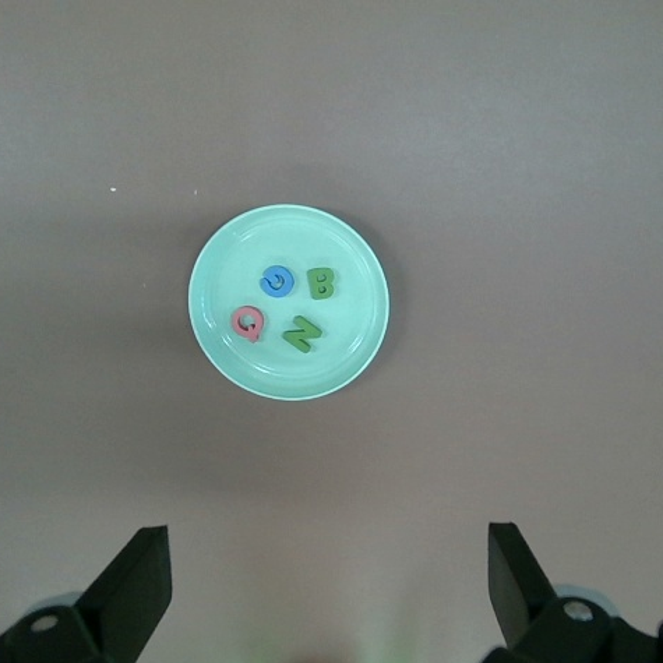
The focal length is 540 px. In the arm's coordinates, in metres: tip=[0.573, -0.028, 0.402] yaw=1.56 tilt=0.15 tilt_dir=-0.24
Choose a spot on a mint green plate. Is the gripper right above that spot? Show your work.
Mint green plate: pixel (331, 320)
Spot straight below the gripper: (363, 293)
Offset right in the picture ≈ -0.034 m
Offset up in the picture ≈ -0.027 m
Picture right, in the arm's axes = (cos(yaw), sin(yaw)) = (cos(1.56), sin(1.56)) = (0.011, 1.000)
Picture up, in the arm's axes = (-sin(yaw), cos(yaw)) = (-1.000, 0.011)
Move = offset right * picture right + offset up * picture up = -0.034 * (0.011, 1.000) + (-0.027) * (-1.000, 0.011) = (0.027, -0.034) m
New position = tip + move = (0.573, -0.028) + (0.027, -0.034) = (0.600, -0.062) m
Length of the move = sqrt(0.027^2 + (-0.034)^2) = 0.043 m
Lined up (within 0.02 m)? 0.043 >= 0.02, so no
